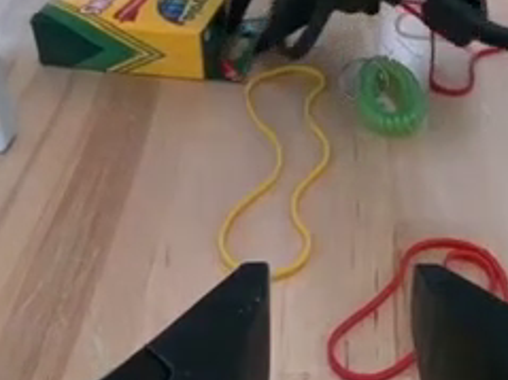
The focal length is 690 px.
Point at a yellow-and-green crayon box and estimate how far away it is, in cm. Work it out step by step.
Position in the image: (132, 22)
Edges: (32, 18), (221, 26)
Apparent size = sqrt((221 - 32)^2 + (26 - 18)^2) = 189 px
Physical size: about 10.2 cm
Depth = focal length * physical size / apparent size = 690 * 10.2 / 189 = 37.2 cm
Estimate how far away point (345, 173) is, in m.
0.301
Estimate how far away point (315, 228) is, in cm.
27.5
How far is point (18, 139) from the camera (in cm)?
32.7
